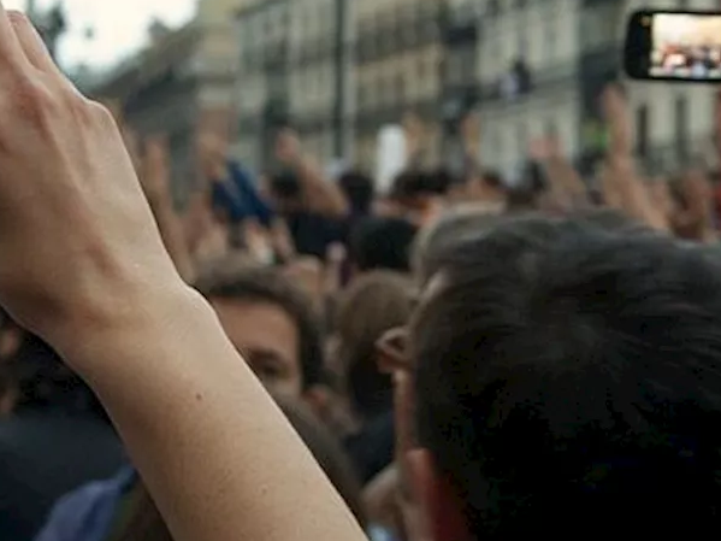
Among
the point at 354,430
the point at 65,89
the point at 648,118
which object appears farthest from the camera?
the point at 648,118

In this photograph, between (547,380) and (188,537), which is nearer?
(188,537)

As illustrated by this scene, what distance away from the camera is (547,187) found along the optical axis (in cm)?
1209

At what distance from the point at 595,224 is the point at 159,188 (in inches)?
203

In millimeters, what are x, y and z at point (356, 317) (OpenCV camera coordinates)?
(-8, 108, 5314)

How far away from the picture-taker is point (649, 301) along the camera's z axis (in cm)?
203

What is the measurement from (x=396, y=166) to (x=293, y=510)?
17755 millimetres

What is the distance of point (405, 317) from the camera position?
504 cm

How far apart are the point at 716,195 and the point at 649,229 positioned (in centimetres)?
806

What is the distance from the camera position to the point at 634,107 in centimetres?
6808

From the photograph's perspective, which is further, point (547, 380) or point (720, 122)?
point (720, 122)

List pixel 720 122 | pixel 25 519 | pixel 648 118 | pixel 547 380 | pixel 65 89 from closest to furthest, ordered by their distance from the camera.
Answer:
pixel 65 89
pixel 547 380
pixel 25 519
pixel 720 122
pixel 648 118

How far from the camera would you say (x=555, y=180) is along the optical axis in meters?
9.92

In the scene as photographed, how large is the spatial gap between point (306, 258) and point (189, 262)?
9.86 feet

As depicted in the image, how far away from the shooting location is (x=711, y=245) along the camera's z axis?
88.8 inches

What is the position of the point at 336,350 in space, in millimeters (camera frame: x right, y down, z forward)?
(-60, 197, 5720)

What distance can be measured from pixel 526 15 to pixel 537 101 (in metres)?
3.67

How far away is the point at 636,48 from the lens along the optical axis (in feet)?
9.31

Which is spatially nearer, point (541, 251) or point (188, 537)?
point (188, 537)

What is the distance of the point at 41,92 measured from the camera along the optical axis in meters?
1.42

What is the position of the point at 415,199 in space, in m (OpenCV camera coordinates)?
(0.29, -0.37, 11.94)

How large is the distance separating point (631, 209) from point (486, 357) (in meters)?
4.24

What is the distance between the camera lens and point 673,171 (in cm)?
5997
